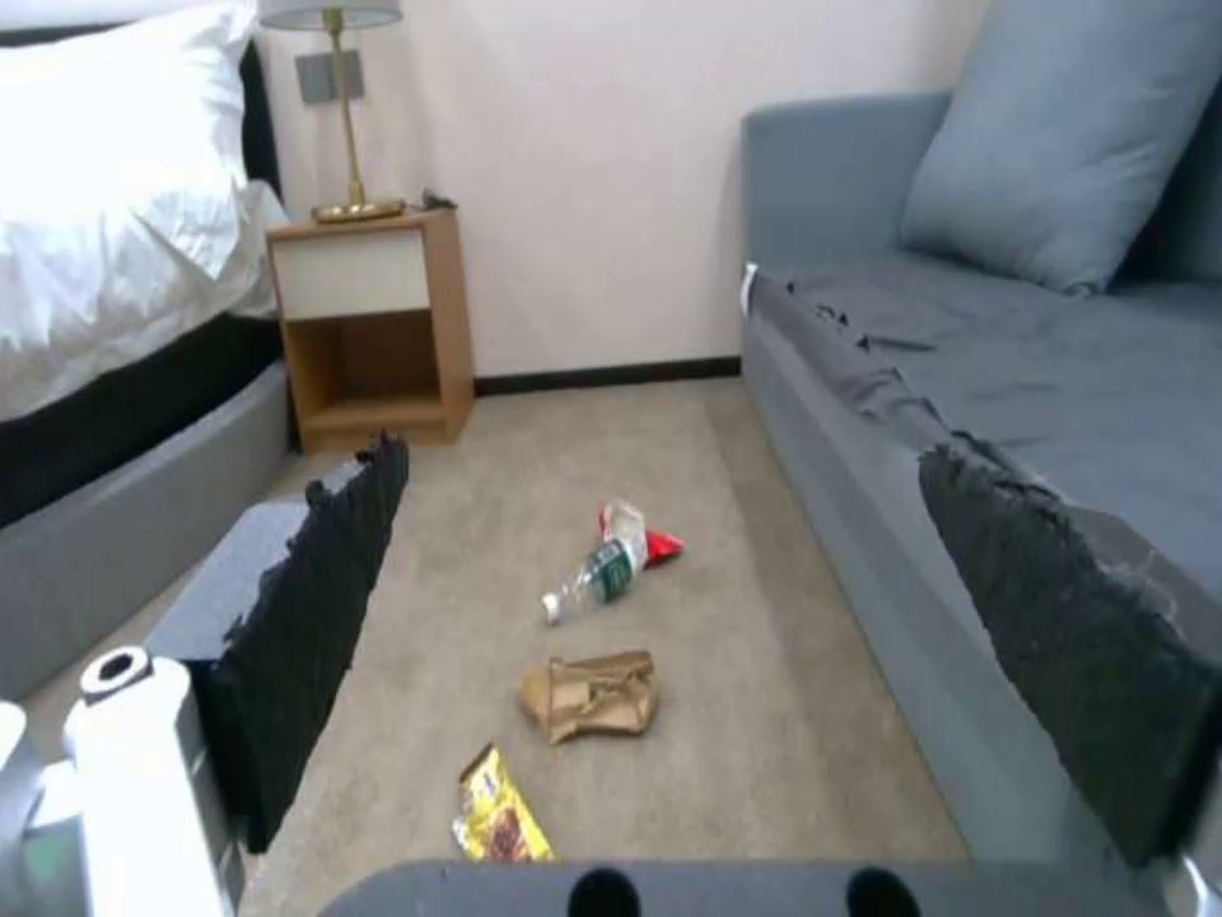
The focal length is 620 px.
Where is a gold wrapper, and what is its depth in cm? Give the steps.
Position in the image: (494, 825)
Endpoints: (456, 836), (523, 800)
Size in pixels = √((523 - 456)² + (836 - 800)²) = 76 px
True size ≈ 7.9 cm
Distance from the camera = focal length · true size / size in pixels = 620 · 7.9 / 76 = 64.4 cm
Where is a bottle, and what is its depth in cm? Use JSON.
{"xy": [609, 571], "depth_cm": 100.3}
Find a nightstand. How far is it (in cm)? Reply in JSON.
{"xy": [371, 297], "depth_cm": 151.6}
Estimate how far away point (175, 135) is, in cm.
143.5
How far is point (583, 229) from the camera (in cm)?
180.5
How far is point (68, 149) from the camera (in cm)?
111.6
